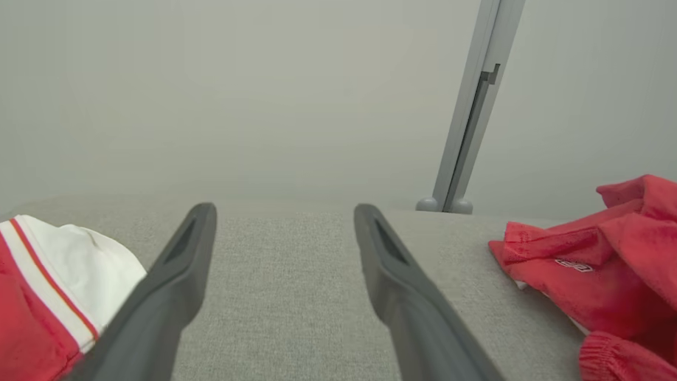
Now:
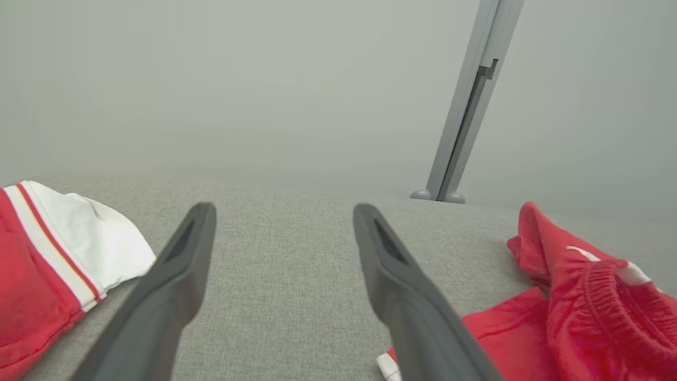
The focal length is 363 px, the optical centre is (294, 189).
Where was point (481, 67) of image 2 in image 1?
[484, 72]
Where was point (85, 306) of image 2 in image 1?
[83, 348]
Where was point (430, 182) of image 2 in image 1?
[436, 189]
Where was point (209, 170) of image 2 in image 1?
[211, 186]
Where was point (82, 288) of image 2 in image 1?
[80, 328]
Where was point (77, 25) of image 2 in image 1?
[73, 46]
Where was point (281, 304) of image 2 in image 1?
[289, 336]
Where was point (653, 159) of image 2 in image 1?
[662, 157]
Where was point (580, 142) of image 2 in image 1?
[587, 143]
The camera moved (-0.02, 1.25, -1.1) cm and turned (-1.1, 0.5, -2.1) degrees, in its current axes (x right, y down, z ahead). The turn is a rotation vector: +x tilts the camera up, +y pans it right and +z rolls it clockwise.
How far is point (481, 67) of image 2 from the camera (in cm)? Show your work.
In image 1: (484, 72)
Lens distortion: small
Corrected for the turn = (484, 72) rotated by (1.1, -0.5, 2.1) degrees = (485, 72)
Disparity in y = 72 − 67 = 5 px, too small to triangulate
Estimated depth ≈ 63.2 cm
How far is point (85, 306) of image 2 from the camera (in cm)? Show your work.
In image 1: (83, 348)
Lens distortion: small
Corrected for the turn = (83, 348) rotated by (1.1, -0.5, 2.1) degrees = (75, 333)
Disparity in y = 333 − 306 = 27 px
Pixels from centre = 333 − 189 = 144 px
Depth = (focal length × move down − pixels from centre × move ahead) ÷ disparity = (363 × 1.25 − 144 × (-1.1)) ÷ 27 = (453.75 − (-158.4)) ÷ 27 = 612.15 ÷ 27 = 22.7 cm
